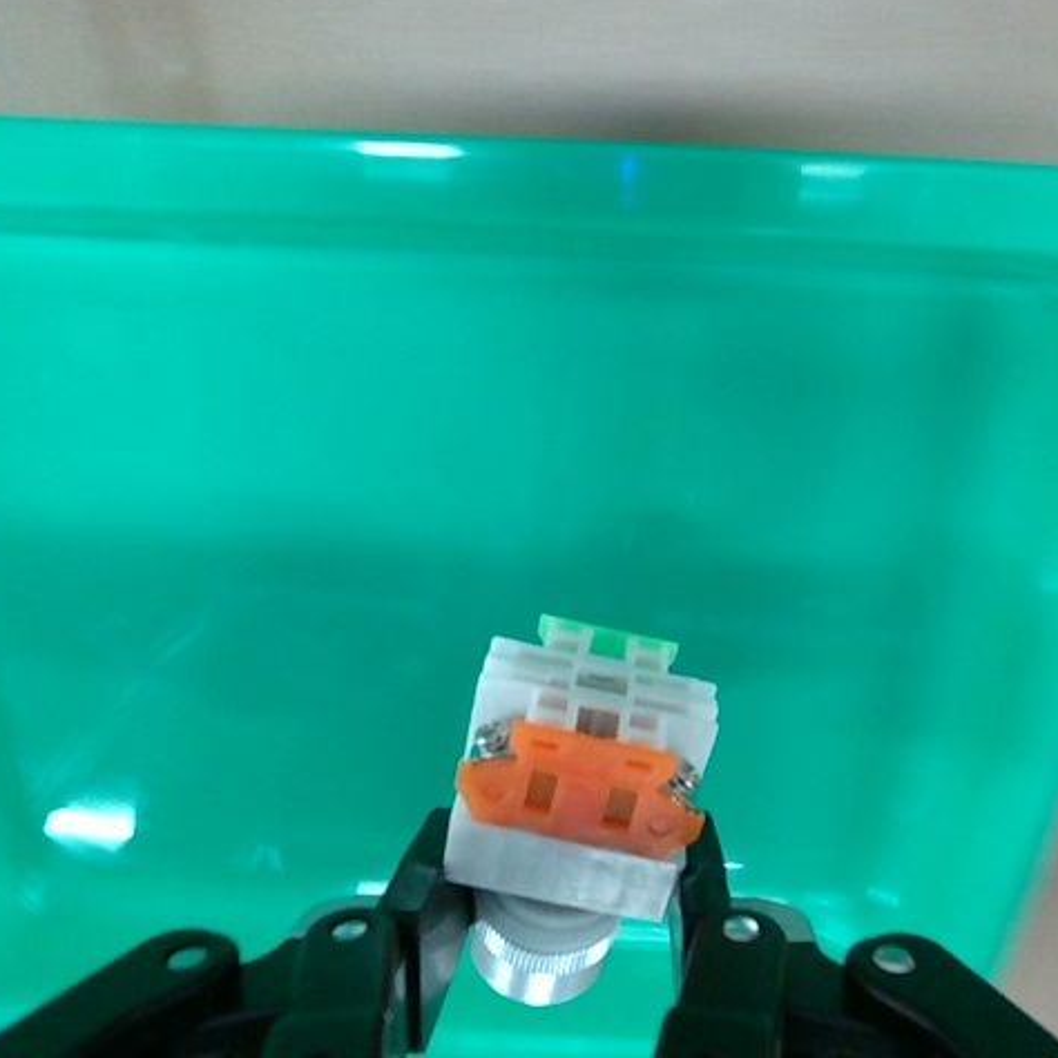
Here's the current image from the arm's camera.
I want a half-size crop that includes the part of the green tray at <280, 411>. Which half do I discard, right or left?
=> right
After a horizontal flip of this frame, like a selfie preview, where would the green tray at <280, 411> appear: left or right?
=> right
